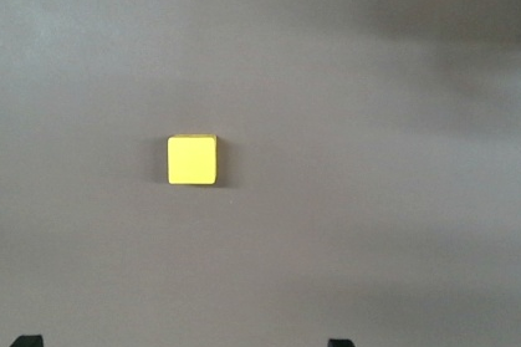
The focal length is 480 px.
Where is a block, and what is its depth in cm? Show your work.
Location: (192, 152)
Edges: (192, 134), (192, 183)
Size in the image = 183 - 134 = 49 px
Actual size: about 5.1 cm
Depth = focal length * actual size / size in the image = 480 * 5.1 / 49 = 50.0 cm
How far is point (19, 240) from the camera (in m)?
0.582
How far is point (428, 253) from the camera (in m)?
0.554
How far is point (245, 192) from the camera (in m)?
0.557
